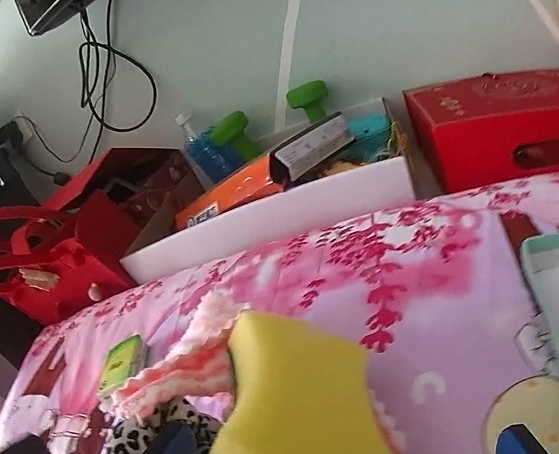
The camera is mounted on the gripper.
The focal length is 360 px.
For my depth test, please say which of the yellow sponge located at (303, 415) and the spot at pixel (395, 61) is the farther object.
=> The spot at pixel (395, 61).
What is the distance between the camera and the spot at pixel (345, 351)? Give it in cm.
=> 18.3 centimeters.
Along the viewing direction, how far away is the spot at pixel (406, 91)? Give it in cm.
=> 58.8 centimeters.
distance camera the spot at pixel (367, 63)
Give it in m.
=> 0.599 meters.
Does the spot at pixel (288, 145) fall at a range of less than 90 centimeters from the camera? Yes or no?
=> Yes.
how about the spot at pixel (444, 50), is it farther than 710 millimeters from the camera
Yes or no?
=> No.
